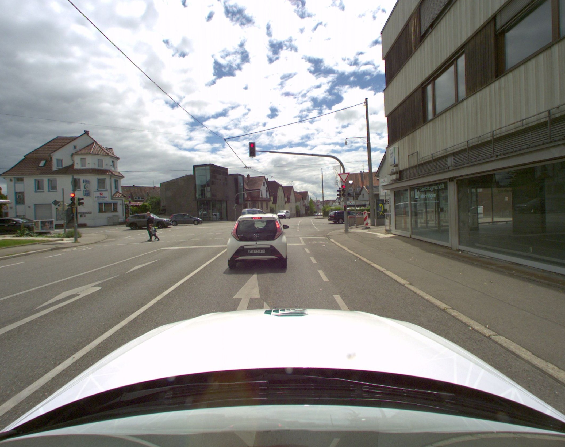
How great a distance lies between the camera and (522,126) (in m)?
5.62

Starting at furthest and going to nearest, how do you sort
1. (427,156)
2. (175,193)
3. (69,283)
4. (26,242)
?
(175,193), (26,242), (427,156), (69,283)

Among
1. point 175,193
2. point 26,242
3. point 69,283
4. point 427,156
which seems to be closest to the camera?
point 69,283

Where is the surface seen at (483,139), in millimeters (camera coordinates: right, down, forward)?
(5329, -2192, 6782)

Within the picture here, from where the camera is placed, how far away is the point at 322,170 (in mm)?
59181

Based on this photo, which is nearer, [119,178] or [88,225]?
[88,225]

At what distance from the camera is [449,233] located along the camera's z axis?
873 cm

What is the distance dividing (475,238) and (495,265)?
166 inches

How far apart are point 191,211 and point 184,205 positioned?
1.66 meters

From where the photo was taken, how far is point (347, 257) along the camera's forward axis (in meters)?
8.68

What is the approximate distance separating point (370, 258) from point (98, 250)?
12906 mm

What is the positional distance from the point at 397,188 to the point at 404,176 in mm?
902

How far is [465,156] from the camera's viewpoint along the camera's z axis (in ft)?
25.0

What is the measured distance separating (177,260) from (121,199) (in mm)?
36939

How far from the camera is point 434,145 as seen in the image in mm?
9095

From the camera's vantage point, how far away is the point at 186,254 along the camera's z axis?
9919mm

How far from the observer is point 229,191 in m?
50.6

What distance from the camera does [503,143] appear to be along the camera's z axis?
6.26 m

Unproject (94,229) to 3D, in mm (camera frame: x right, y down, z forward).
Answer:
(-21558, 636, 29726)

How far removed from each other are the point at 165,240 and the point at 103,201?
92.0 ft

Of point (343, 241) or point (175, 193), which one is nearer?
point (343, 241)

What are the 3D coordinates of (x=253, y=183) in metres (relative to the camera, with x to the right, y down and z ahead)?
(-7.46, -10.16, 66.26)

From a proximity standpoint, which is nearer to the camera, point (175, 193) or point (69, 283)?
point (69, 283)
